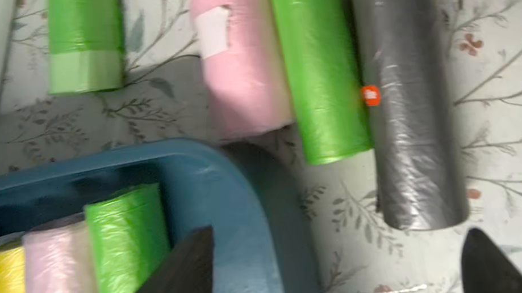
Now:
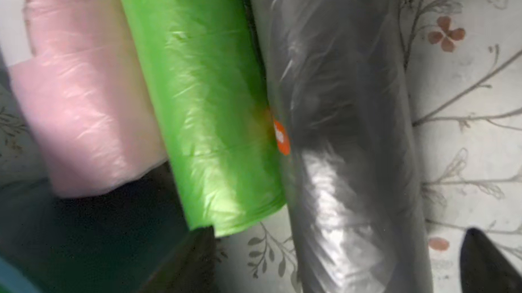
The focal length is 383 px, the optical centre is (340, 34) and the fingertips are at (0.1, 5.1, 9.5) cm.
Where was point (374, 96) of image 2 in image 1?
[431, 66]
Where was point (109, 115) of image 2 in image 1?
[265, 85]
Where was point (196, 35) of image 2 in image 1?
[323, 36]
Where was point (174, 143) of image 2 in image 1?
[304, 102]
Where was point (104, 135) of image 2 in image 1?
[261, 97]
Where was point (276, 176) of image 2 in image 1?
[366, 126]
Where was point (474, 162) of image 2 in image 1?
[494, 130]
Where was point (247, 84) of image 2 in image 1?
[350, 67]
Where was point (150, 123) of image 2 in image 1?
[286, 94]
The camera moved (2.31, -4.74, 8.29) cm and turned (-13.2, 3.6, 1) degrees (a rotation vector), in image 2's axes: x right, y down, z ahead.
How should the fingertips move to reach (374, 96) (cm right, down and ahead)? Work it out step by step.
Match in image 1: (431, 66)
Lens distortion: small
Without the rotation = (431, 66) rotated by (13.2, -3.6, -1) degrees = (406, -24)
Shift in y = -24 - 96 = -120 px
Pixels from centre = -24 - 34 = -58 px
Depth = (focal length * move down - pixels from centre * move ahead) / shift = (383 * (-4.74) - (-58) * 8.29) / (-120) = (-1815.42 - (-480.82)) / (-120) = -1334.6 / (-120) = 11.1 cm
Right of the camera = (x - centre x) * depth / focal length = (374 - 340) * 11.1 / 383 = 1.0 cm
Down from the camera = (y - centre y) * depth / focal length = (96 - 34) * 11.1 / 383 = 1.8 cm
From the fingertips = (right, down, depth) - fingertips = (1.0, 1.8, 11.1) - (0.1, 5.1, 9.5) = (0.9, -3.3, 1.6) cm
Between the fingers? no
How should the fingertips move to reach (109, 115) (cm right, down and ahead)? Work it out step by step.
Match in image 1: (265, 85)
Lens distortion: small
Without the rotation = (265, 85) rotated by (13.2, -3.6, -1) degrees = (240, -2)
Shift in x = 240 - 109 = 131 px
Pixels from centre = 240 - 340 = -100 px
Depth = (focal length * move right - pixels from centre * move ahead) / shift = (383 * 2.31 - (-100) * 8.29) / 131 = (884.73 - (-829)) / 131 = 1713.73 / 131 = 13.1 cm
Right of the camera ~ -7.9 cm
Down from the camera ~ 2.6 cm
From the fingertips = (right, down, depth) - fingertips = (-7.9, 2.6, 13.1) - (0.1, 5.1, 9.5) = (-8.0, -2.5, 3.6) cm
Between the fingers? no
